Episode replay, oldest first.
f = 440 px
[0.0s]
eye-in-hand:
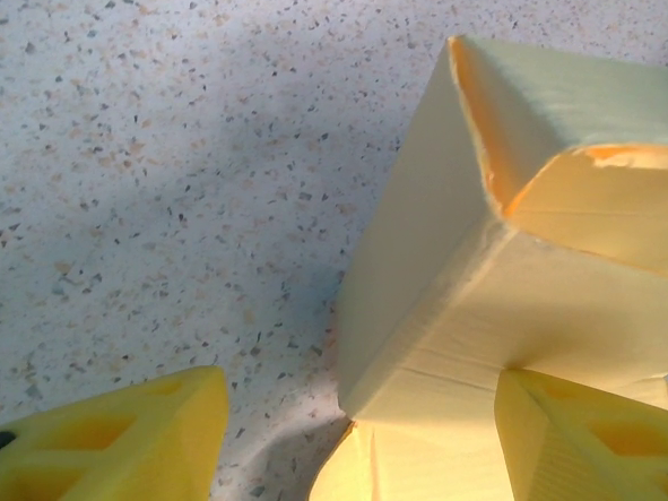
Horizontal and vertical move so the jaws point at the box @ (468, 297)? right: 0.018 m, up: 0.029 m
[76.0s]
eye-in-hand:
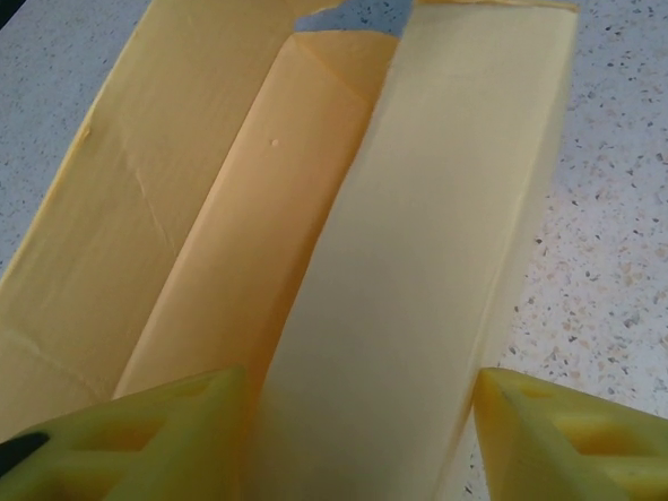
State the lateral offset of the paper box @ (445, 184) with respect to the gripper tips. right: 0.018 m
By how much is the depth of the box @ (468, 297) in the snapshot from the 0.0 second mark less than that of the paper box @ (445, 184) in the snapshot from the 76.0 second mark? 0.020 m
